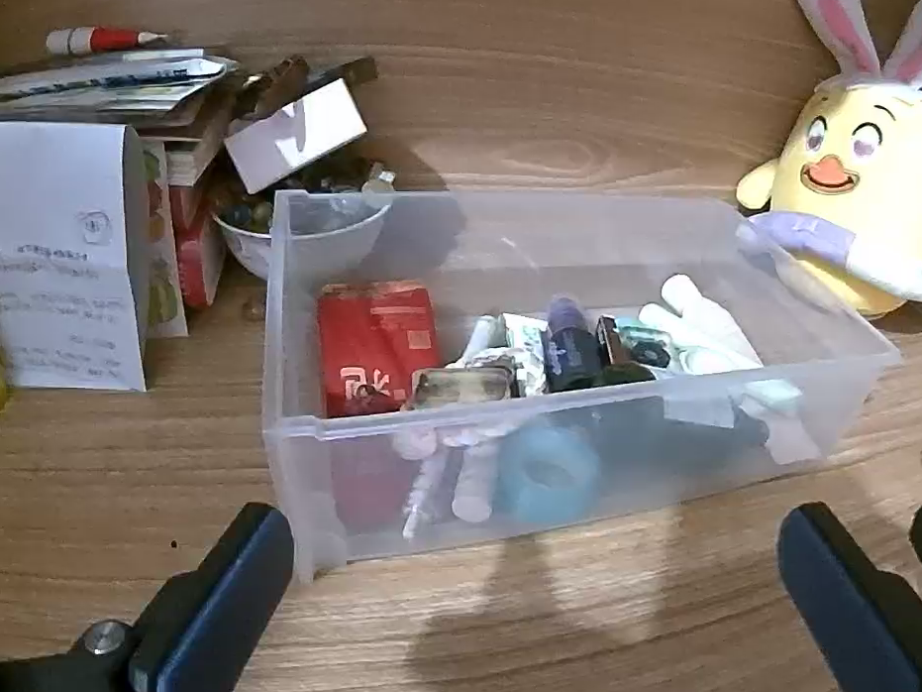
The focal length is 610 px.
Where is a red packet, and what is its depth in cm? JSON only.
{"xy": [374, 330], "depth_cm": 27.8}
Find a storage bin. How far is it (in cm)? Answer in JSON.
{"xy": [577, 456], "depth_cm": 20.3}
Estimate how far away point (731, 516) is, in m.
0.252
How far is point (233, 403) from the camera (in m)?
0.261
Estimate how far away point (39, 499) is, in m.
0.188
